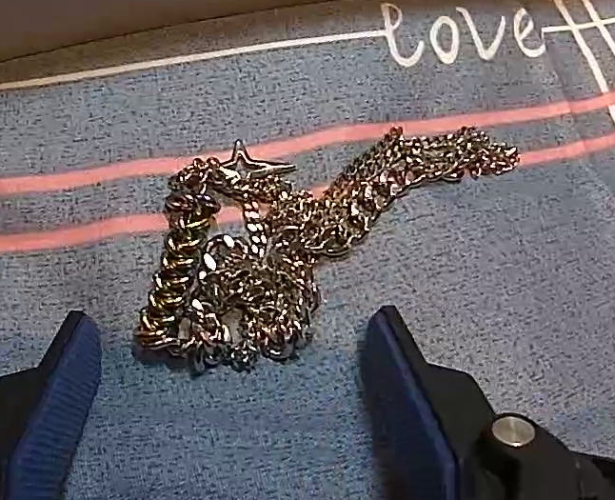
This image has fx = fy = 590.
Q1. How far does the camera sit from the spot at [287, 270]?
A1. The distance from the camera to the spot at [287, 270] is 13.3 cm.

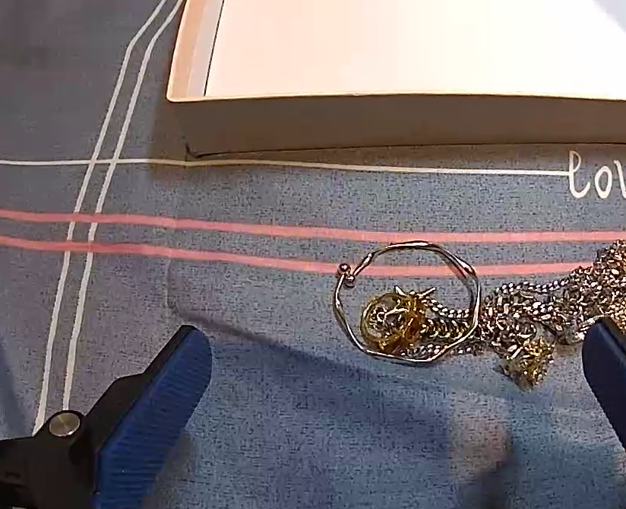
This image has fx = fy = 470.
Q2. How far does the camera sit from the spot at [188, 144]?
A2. The distance from the camera to the spot at [188, 144] is 19.9 cm.

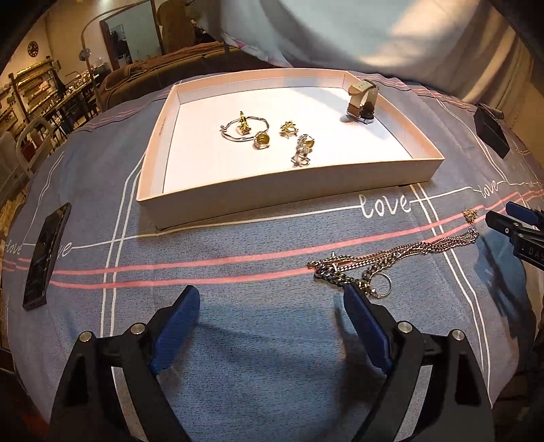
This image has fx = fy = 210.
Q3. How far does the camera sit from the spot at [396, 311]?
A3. The distance from the camera to the spot at [396, 311] is 12.0 cm.

